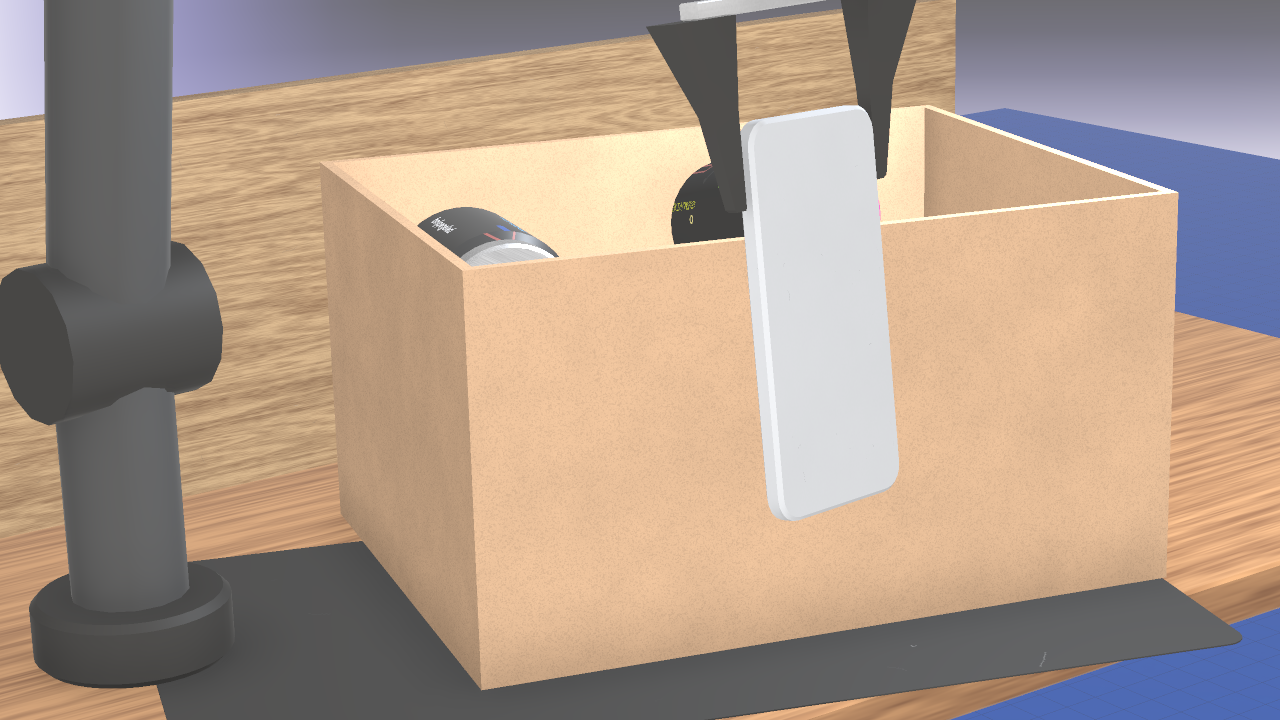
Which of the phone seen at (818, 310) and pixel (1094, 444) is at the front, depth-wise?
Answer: phone seen at (818, 310)
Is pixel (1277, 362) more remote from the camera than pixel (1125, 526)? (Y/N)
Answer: Y
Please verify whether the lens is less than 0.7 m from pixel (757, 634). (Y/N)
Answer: N
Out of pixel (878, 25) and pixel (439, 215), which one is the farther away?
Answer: pixel (439, 215)
